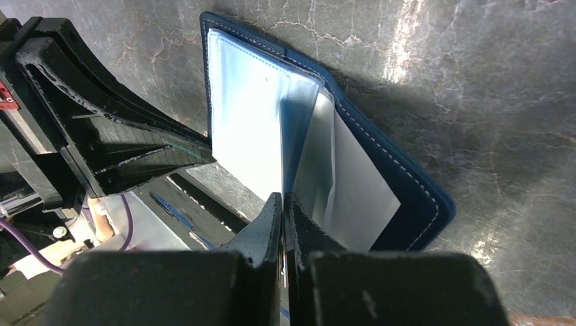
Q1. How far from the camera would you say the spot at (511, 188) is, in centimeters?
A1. 10.1 centimeters

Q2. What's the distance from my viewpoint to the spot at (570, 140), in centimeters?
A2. 8.5 centimeters

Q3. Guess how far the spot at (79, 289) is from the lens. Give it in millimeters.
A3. 31 millimeters

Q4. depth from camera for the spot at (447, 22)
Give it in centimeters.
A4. 9.2 centimeters

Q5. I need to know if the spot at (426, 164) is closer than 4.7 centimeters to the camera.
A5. Nope

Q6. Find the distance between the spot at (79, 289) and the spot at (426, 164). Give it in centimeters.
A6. 11.8 centimeters

